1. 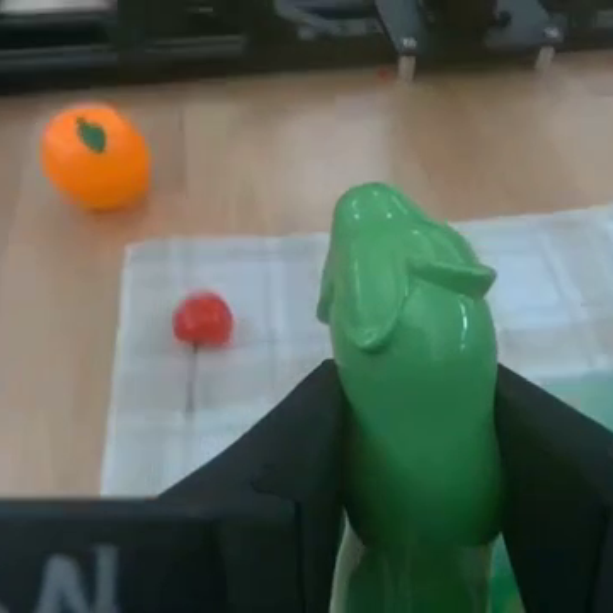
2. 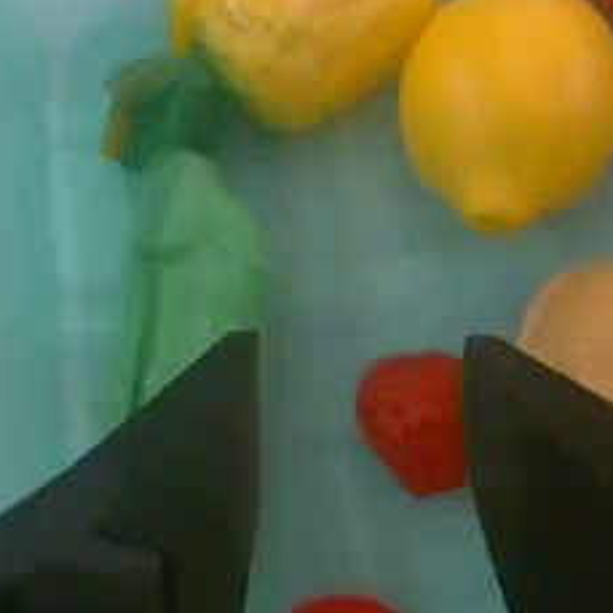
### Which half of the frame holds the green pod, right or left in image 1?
Right

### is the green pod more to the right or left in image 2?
Left

